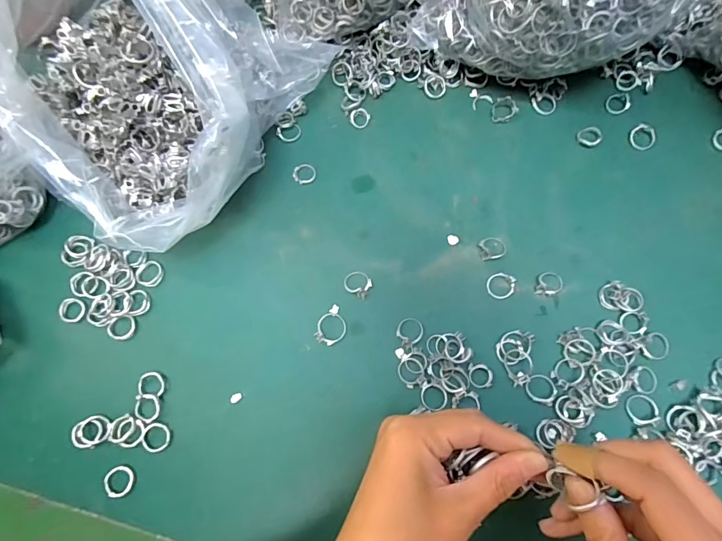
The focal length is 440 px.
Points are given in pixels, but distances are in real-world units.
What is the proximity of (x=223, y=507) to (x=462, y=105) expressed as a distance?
0.400m

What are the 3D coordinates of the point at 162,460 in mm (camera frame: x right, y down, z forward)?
(-150, 143, 330)

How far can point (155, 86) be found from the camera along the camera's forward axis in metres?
0.341

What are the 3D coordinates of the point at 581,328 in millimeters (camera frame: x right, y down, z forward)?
(176, 46, 349)

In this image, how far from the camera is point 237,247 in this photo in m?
0.382

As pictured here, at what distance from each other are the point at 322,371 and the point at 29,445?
0.230 m

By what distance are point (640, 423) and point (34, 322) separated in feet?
1.590

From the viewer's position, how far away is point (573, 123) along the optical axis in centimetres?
41.0

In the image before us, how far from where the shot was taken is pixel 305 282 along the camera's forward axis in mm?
371

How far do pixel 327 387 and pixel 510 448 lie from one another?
0.159m

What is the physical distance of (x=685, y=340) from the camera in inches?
13.35

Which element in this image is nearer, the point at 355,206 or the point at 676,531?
the point at 676,531

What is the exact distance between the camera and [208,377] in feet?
1.147

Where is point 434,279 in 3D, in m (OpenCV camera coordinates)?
(0.061, 0.007, 0.366)

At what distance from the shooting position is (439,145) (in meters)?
0.408

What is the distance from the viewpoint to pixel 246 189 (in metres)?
0.402

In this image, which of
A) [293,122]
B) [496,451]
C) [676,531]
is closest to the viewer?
[676,531]

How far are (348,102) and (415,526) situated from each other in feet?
1.187

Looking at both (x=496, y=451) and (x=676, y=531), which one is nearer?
(x=676, y=531)

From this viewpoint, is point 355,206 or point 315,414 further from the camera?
point 355,206

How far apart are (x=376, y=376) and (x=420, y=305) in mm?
68

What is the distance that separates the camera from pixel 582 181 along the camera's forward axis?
391mm

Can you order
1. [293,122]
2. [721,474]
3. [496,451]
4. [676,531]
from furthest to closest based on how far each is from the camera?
[293,122] > [721,474] > [496,451] > [676,531]
